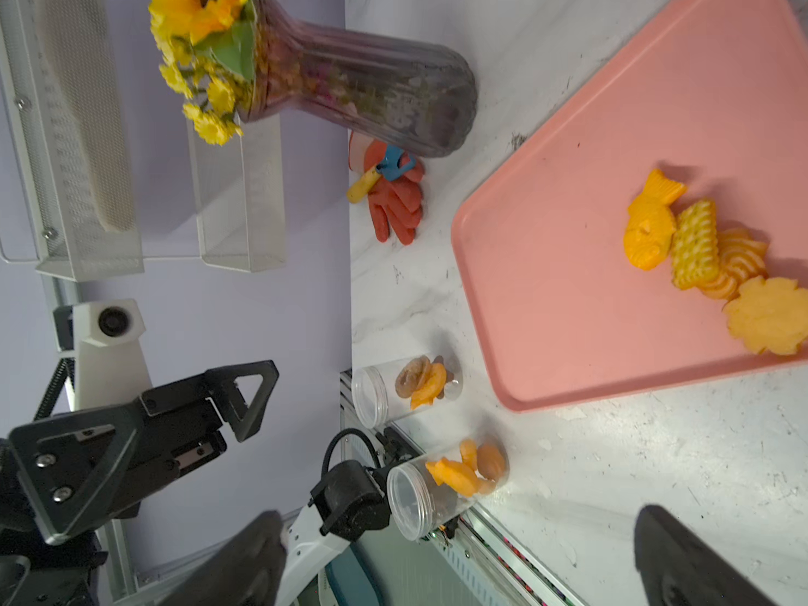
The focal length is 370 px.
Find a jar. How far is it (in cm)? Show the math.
Pixel: (432, 486)
Edge pixels: (392, 512), (501, 445)
Apparent span = sqrt((501 - 392)^2 + (512 - 445)^2) = 128 px
Real span: about 13.5 cm
Distance = focal length * real span / apparent span = 370 * 13.5 / 128 = 39.0 cm
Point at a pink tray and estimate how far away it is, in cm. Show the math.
Pixel: (711, 103)
Edge pixels: (624, 46), (719, 377)
Apparent span = sqrt((719 - 624)^2 + (377 - 46)^2) = 344 px
Real span: about 22.3 cm
Distance = focal length * real span / apparent span = 370 * 22.3 / 344 = 24.0 cm
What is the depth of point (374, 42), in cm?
33.3
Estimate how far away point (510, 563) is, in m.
0.437
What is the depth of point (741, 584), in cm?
6.7
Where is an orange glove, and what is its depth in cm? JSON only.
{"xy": [395, 198], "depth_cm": 50.8}
